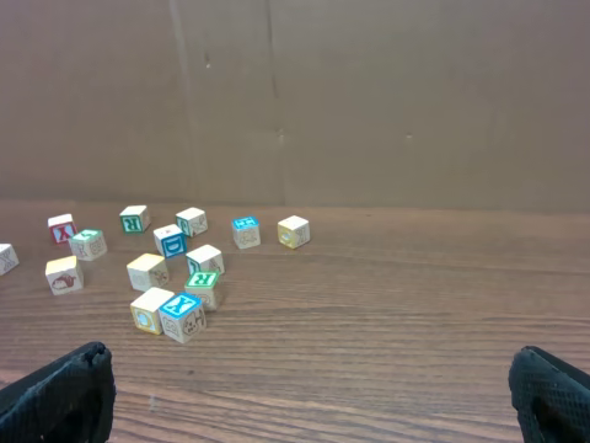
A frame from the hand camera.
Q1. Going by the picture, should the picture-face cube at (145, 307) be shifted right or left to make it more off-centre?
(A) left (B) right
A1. (A)

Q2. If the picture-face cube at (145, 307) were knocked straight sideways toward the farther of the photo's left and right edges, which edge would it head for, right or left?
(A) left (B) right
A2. (B)

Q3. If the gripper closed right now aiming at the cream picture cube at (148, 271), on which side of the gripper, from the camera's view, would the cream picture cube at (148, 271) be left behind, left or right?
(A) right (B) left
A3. (B)

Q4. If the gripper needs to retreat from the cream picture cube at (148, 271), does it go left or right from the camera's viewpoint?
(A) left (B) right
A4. (B)

